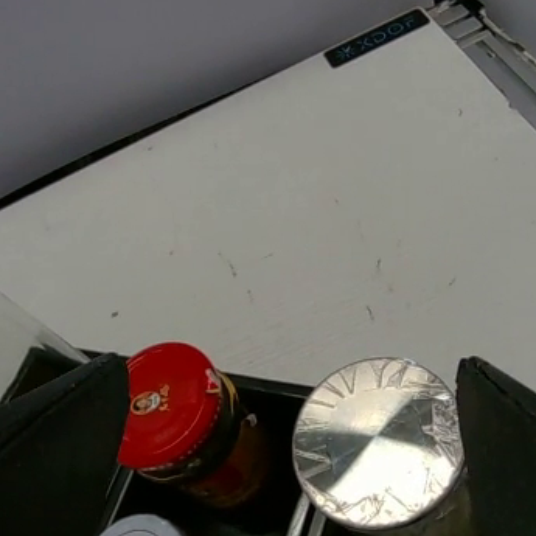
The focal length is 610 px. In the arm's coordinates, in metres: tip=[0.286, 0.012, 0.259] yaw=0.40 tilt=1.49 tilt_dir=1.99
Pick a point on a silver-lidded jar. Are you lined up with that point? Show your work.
Silver-lidded jar: at (376, 442)
Where the gripper would land, going straight down: (380, 486)
Error right in the image ≈ 0.000 m
Error up in the image ≈ 0.017 m
Image right, in the arm's axes = (cos(yaw), sin(yaw)) = (cos(0.40), sin(0.40)) = (0.921, 0.389)
Image up, in the arm's axes = (-sin(yaw), cos(yaw)) = (-0.389, 0.921)
Move = error right × image right + error up × image up = 0.000 × (0.921, 0.389) + 0.017 × (-0.389, 0.921) = (-0.007, 0.016) m
Target = tip + move = (0.286, 0.012) + (-0.007, 0.016) = (0.279, 0.028) m
Distance to move = √((-0.007)² + 0.016²) = 0.017 m
Lined up (within 0.02 m)? 0.017 < 0.02, so yes
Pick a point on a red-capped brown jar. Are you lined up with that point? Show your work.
Red-capped brown jar: at (190, 437)
Where the gripper would land, going straight down: (380, 486)
Error right in the image ≈ -0.091 m
Error up in the image ≈ 0.036 m
Image right, in the arm's axes = (cos(yaw), sin(yaw)) = (cos(0.40), sin(0.40)) = (0.921, 0.389)
Image up, in the arm's axes = (-sin(yaw), cos(yaw)) = (-0.389, 0.921)
Move = error right × image right + error up × image up = -0.091 × (0.921, 0.389) + 0.036 × (-0.389, 0.921) = (-0.098, -0.002) m
Target = tip + move = (0.286, 0.012) + (-0.098, -0.002) = (0.188, 0.010) m
Distance to move = √((-0.098)² + (-0.002)²) = 0.098 m
Lined up (within 0.02 m)? 0.098 ≥ 0.02, so no
